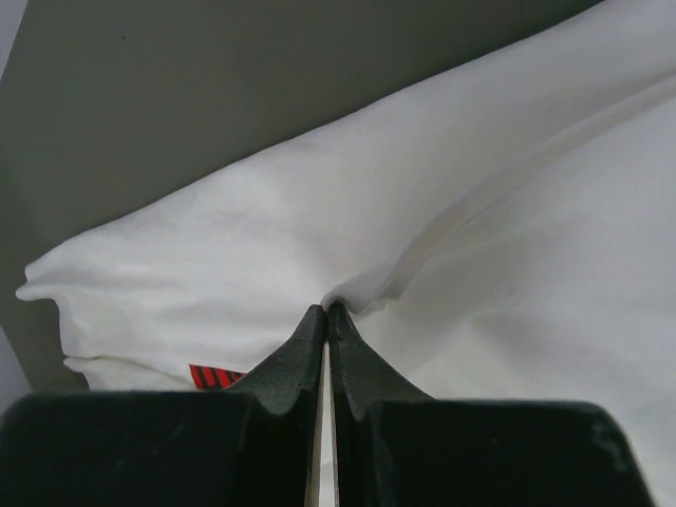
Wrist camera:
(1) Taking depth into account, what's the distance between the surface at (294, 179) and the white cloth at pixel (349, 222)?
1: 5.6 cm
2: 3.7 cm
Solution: 2
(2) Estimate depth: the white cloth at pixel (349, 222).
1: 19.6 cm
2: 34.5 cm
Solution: 1
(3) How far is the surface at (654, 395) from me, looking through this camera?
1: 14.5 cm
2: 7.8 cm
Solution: 1
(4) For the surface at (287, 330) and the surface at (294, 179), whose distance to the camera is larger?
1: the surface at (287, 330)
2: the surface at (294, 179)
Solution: 1
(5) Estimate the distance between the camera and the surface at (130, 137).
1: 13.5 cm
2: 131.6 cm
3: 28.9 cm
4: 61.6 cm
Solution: 3
